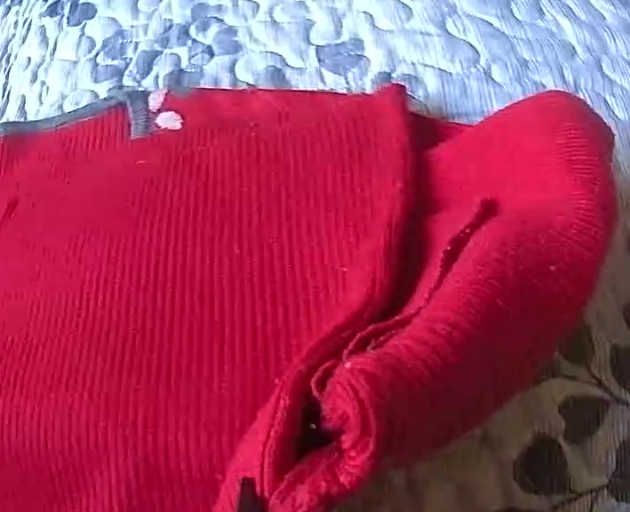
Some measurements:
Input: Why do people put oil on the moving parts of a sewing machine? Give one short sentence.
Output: Oil reduces friction so the parts move smoothly and wear out more slowly.
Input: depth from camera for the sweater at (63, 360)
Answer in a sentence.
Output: I'd say 18.4 centimetres.
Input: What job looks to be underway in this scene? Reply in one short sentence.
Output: It looks like a piece of clothing is being folded.
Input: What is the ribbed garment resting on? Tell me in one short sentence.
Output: It is resting on a quilted cover with a leaf pattern.
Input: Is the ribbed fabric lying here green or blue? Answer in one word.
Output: Red
